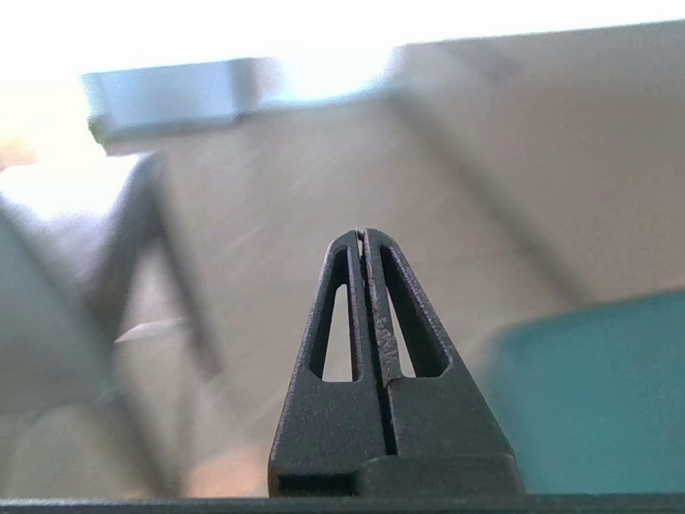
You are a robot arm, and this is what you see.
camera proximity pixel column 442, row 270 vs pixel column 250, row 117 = Pixel column 442, row 270.
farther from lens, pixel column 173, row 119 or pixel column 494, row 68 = Pixel column 173, row 119.
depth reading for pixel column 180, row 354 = 1.17 meters.
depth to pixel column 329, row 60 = 2.18 meters.
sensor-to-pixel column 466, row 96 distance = 1.59 meters.
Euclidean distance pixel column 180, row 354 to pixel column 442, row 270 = 0.78 meters.
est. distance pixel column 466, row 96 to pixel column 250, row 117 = 1.07 meters.
